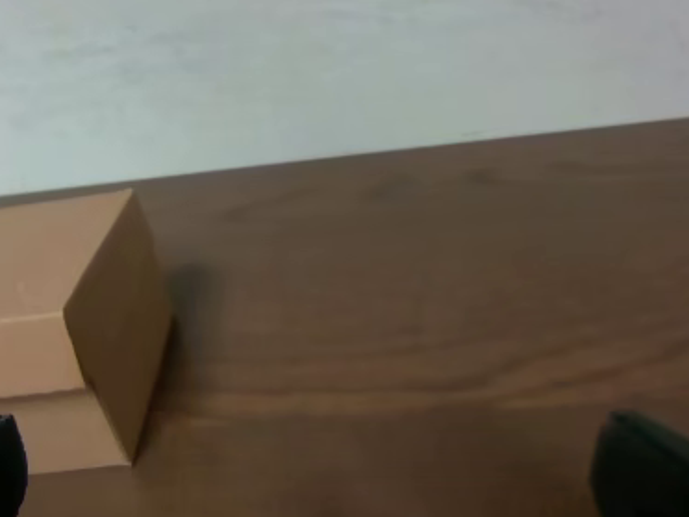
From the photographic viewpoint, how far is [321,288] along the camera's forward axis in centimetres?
42.7

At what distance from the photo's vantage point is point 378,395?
1.099 feet

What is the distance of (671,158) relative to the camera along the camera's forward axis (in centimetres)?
53.0

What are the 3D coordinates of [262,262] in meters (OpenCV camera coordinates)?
(-0.065, 0.003, 0.465)

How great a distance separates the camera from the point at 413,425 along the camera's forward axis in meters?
0.316

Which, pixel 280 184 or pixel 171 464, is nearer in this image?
pixel 171 464

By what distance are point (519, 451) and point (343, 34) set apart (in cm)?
40.7

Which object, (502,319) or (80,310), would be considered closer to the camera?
(80,310)

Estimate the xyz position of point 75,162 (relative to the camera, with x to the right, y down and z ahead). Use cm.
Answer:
(-29.3, -10.5, 63.0)

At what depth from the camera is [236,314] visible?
1.355 ft

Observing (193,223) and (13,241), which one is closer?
(13,241)

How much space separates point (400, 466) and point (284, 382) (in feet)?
0.294

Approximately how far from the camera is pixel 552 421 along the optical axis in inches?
12.14

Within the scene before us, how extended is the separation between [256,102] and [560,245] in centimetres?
32.2

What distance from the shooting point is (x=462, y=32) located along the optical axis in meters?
0.554

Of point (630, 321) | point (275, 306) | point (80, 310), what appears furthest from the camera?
point (275, 306)

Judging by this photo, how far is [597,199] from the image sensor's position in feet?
1.598

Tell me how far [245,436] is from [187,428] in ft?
0.114

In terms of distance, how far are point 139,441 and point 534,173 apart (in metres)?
0.392

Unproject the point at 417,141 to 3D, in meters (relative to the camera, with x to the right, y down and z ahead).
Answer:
(0.073, -0.119, 0.614)

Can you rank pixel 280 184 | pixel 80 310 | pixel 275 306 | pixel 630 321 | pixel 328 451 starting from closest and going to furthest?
pixel 80 310 < pixel 328 451 < pixel 630 321 < pixel 275 306 < pixel 280 184

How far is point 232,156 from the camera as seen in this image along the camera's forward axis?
24.60 inches

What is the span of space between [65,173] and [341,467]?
496 millimetres
